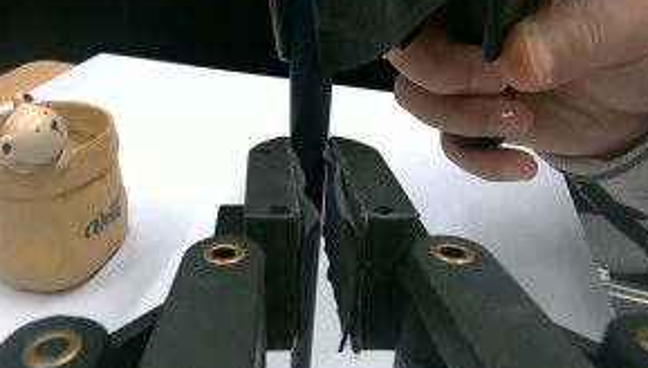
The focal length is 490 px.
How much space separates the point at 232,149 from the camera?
0.41 meters

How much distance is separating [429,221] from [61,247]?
0.766 ft

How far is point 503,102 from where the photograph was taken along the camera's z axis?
18.8cm

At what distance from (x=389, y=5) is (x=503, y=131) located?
103 mm

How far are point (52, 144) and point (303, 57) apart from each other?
164mm

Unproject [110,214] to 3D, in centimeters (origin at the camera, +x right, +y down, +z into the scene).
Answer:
(-11.9, 1.7, 26.0)

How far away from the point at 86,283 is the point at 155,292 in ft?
0.13

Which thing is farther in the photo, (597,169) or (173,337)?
(597,169)

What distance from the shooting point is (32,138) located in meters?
0.20

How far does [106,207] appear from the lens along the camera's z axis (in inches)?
10.00

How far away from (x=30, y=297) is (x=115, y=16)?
94.2 cm

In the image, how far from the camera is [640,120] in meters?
0.22

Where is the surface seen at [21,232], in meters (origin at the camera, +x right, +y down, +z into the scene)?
(-0.150, 0.024, 0.226)

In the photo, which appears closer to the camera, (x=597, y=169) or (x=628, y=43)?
(x=628, y=43)

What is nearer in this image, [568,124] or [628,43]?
[628,43]

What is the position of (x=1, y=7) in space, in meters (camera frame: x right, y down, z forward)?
(-0.832, -0.455, 1.188)

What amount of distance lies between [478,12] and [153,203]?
241 mm

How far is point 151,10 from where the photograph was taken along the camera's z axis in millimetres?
976

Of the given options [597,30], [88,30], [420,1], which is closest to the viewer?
[420,1]

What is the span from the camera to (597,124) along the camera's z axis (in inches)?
8.68

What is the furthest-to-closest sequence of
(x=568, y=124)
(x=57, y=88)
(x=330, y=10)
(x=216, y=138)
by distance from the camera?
(x=57, y=88) → (x=216, y=138) → (x=568, y=124) → (x=330, y=10)

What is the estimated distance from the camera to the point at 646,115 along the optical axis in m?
0.21

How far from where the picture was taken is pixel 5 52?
4.141ft
